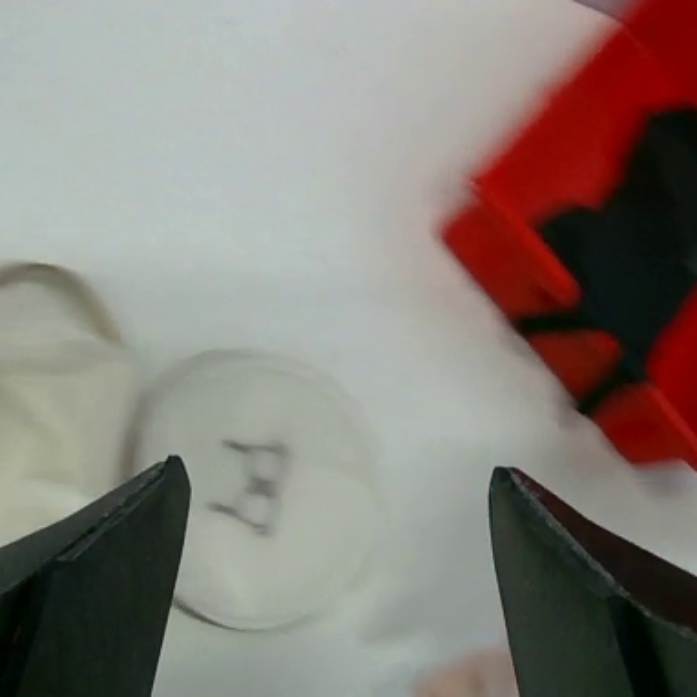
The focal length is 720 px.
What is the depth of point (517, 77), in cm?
62.5
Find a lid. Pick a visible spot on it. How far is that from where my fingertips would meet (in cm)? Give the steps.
Where the fingertips would meet: pixel (337, 478), depth ≈ 14.9 cm
Lid: pixel (269, 438), depth ≈ 42.7 cm
Forward = object depth − fingertip depth = 42.7 − 14.9 = 27.8 cm
Right of the fingertips ≈ -5.2 cm
Down from the fingertips ≈ 0.9 cm
Straight-line distance = √(forward² + right² + down²) = √(27.8² + (-5.2)² + 0.9²) = 28.3 cm
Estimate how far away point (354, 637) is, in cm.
42.7
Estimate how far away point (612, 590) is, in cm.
8.3
